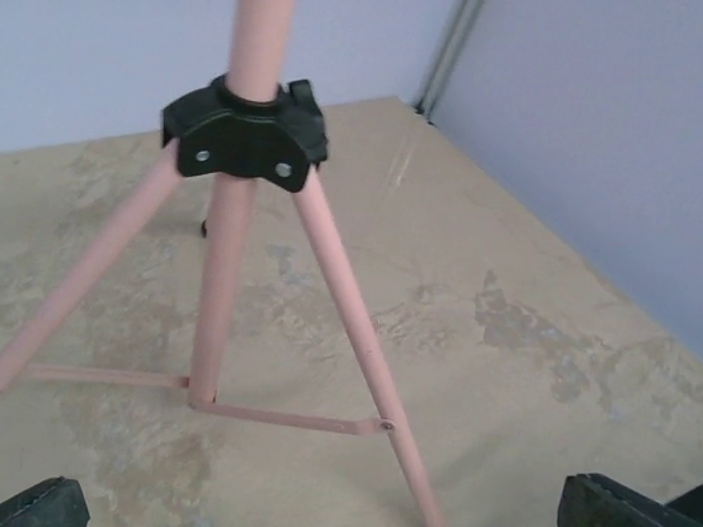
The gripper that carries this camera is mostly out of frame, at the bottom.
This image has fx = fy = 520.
The hand-frame displacement from the fingertips to the pink leg at (310, 202) is 0.4 centimetres to the left, 2.3 centimetres up and 14.3 centimetres forward.
The gap from the gripper tips to the joint at (273, 140) is around 14.4 centimetres.
